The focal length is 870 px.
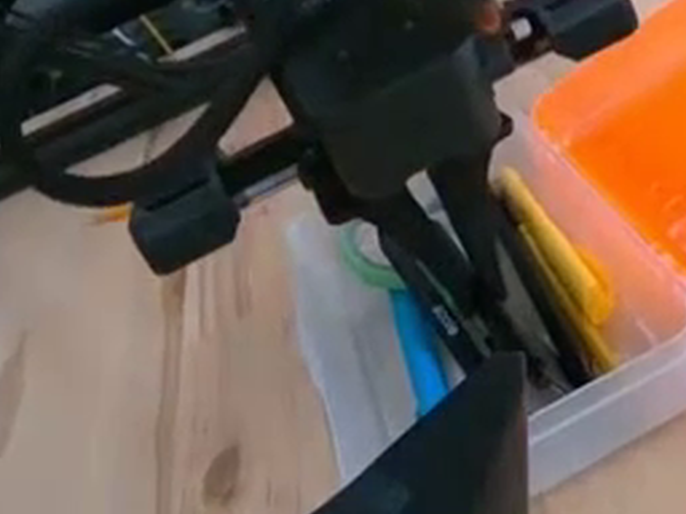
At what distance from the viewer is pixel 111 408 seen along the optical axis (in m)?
0.456

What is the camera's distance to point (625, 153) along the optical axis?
16.06 inches

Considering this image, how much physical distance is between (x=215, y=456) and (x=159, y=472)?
0.028m

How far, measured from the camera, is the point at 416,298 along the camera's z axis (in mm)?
362

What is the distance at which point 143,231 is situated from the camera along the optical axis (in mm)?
287

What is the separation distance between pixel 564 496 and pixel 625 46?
9.86 inches

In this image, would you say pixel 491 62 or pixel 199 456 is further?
pixel 199 456

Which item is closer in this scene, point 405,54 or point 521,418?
point 521,418

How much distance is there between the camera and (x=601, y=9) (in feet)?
0.910

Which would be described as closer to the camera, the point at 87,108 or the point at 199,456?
the point at 199,456

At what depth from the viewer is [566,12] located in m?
0.280

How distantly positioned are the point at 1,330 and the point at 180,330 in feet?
0.513

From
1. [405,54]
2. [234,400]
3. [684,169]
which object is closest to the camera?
[405,54]

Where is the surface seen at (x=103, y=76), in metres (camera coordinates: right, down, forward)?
(-0.185, -0.145, 0.741)

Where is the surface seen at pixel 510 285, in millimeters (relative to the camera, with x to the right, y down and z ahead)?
(71, 12, 358)

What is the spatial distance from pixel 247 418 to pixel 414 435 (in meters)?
0.324

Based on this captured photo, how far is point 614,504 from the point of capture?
0.270 meters

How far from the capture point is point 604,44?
0.284 meters

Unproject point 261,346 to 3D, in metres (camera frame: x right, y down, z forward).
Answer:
(-0.036, 0.043, 0.436)

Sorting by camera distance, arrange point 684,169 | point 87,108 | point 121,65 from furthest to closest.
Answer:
point 87,108 → point 121,65 → point 684,169

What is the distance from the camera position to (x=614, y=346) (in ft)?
1.032

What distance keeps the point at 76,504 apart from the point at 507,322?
20.8 cm

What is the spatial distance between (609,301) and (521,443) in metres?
0.259
